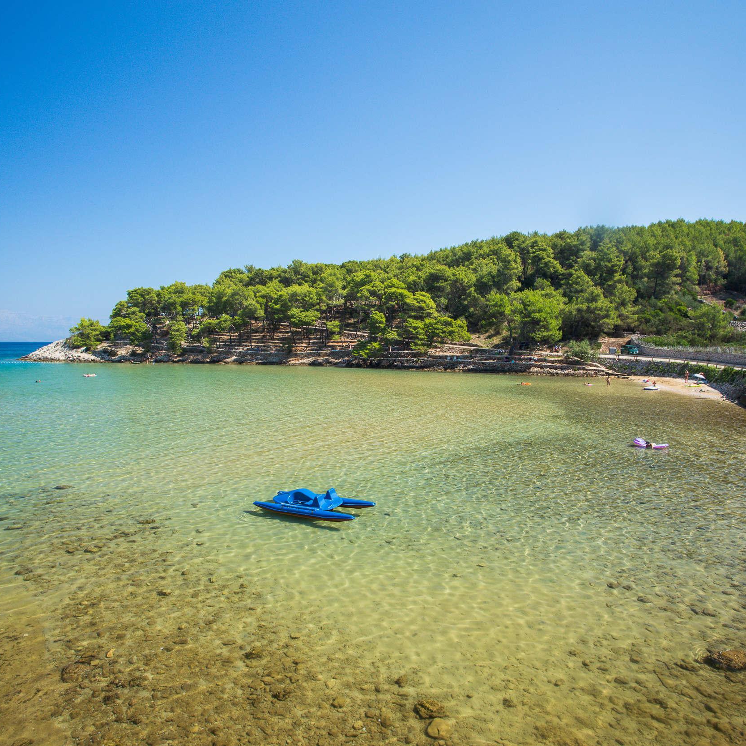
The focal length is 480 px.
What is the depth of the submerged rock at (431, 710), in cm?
534.0
